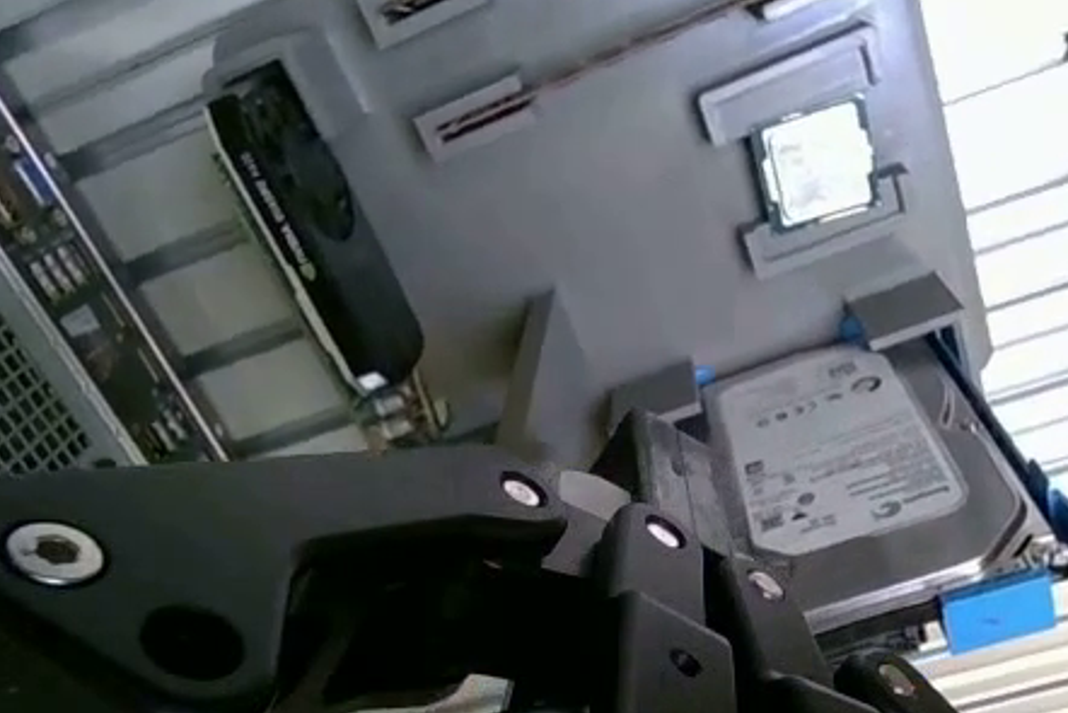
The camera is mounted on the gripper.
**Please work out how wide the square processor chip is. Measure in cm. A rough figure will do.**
4

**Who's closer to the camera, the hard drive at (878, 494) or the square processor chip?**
hard drive

